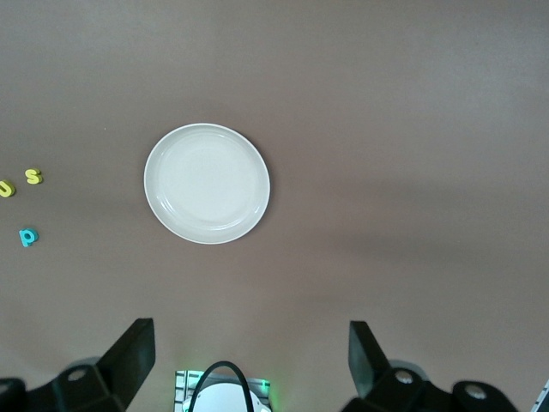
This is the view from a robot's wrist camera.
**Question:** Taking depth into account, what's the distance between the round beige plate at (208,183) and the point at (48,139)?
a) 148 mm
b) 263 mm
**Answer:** b) 263 mm

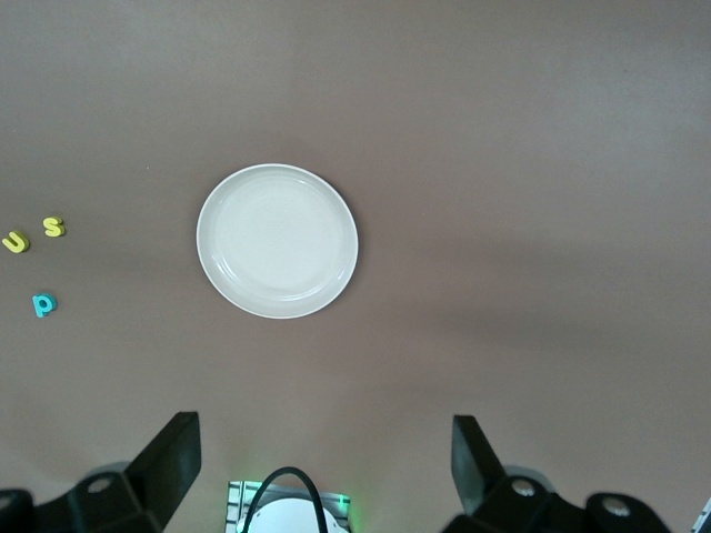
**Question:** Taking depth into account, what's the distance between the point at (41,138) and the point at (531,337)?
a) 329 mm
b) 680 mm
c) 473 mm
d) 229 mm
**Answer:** b) 680 mm

